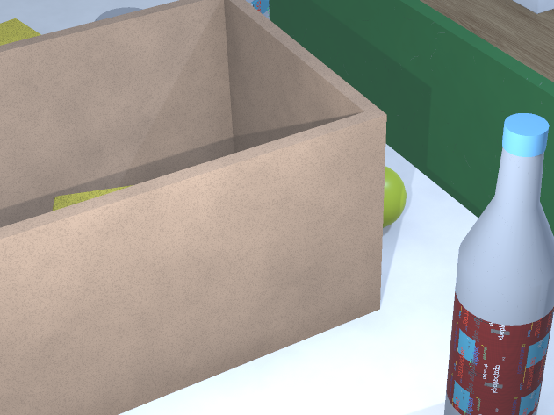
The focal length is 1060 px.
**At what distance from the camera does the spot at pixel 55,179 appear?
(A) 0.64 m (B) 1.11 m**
B

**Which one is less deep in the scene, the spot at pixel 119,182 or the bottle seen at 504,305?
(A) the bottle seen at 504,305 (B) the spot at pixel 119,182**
A

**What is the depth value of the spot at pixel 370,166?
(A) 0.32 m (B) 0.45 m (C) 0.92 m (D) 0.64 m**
C

